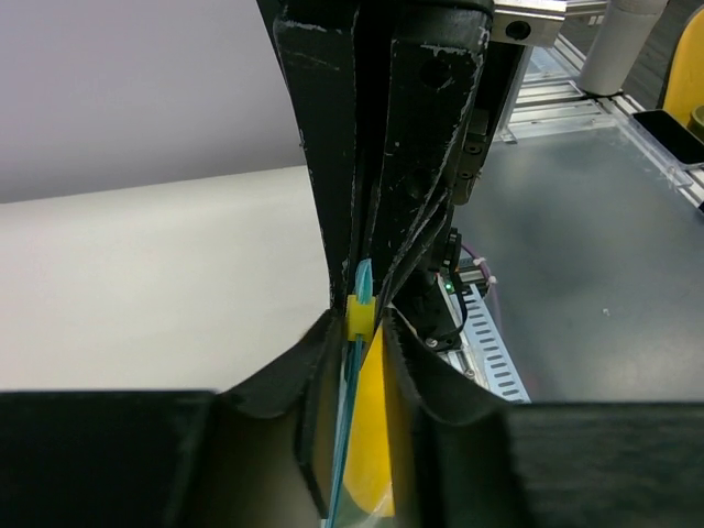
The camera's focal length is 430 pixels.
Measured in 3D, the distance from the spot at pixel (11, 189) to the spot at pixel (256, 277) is 16.8 inches.
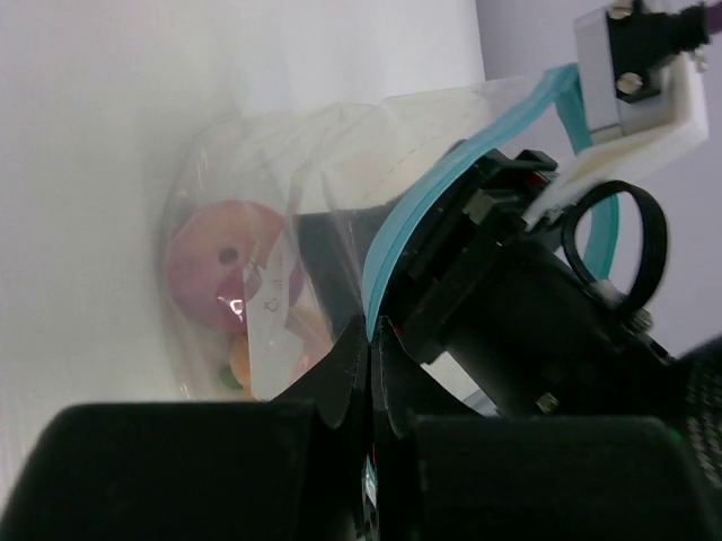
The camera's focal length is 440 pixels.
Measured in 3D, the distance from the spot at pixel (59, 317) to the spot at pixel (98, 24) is 6.5 inches.
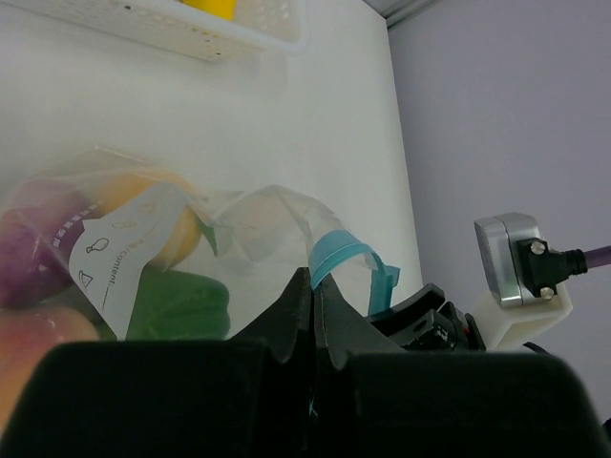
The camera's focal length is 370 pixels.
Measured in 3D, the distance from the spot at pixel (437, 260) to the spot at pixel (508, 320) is 20.5 inches.
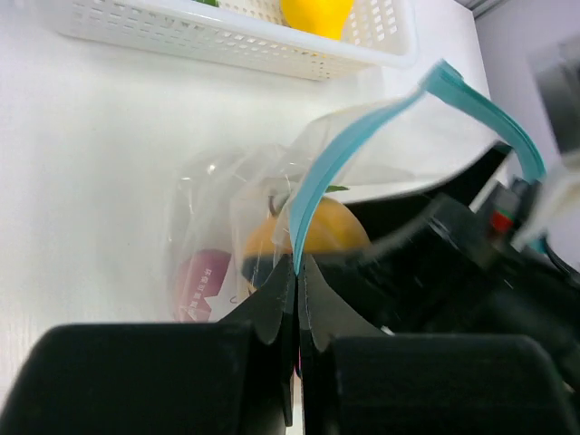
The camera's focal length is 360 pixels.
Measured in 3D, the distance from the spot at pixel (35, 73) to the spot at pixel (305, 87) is 9.8 inches.
